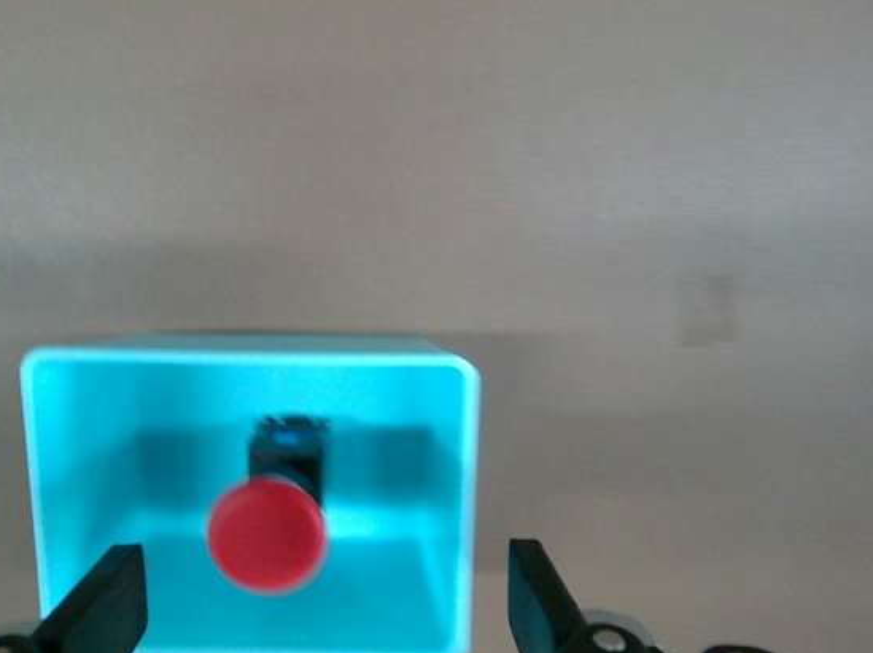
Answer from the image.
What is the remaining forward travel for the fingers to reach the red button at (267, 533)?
2.6 centimeters

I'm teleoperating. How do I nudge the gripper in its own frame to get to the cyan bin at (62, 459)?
left 9.5 centimeters, up 1.1 centimeters and forward 4.7 centimeters

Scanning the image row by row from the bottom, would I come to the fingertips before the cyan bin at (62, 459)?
yes

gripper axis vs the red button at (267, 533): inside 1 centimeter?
no

